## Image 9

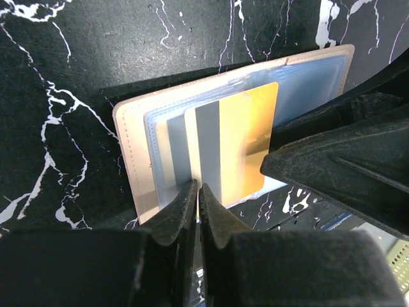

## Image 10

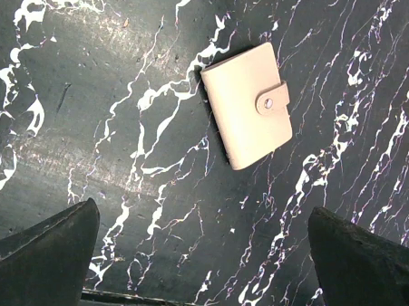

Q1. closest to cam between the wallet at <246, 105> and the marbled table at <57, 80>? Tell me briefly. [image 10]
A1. Looks like the marbled table.

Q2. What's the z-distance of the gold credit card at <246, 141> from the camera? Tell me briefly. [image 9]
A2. Roughly 0.148 metres.

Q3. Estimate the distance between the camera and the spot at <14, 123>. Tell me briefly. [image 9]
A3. The depth is 0.094 metres.

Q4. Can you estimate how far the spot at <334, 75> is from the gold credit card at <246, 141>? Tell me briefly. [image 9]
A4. They're about 0.077 metres apart.

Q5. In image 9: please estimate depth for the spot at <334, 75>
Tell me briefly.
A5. Roughly 0.163 metres from the viewpoint.

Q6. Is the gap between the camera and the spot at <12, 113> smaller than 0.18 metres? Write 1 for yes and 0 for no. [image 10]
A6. 0

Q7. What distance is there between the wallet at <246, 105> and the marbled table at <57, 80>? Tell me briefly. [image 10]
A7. Looks like 0.165 metres.

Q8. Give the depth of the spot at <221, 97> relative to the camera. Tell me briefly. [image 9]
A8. 0.128 metres or so.

